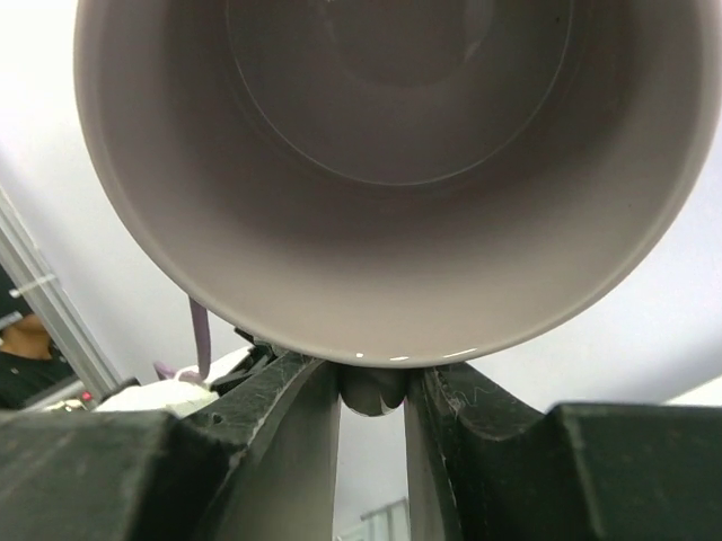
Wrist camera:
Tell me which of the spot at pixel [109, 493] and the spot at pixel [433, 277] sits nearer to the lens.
the spot at pixel [109, 493]

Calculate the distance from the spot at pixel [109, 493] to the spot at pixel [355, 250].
3.9 inches

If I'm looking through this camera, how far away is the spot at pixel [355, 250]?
5.0 inches

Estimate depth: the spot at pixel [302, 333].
3.9 inches

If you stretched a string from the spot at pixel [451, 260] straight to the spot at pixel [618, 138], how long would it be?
1.8 inches

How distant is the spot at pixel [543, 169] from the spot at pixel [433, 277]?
1.7 inches

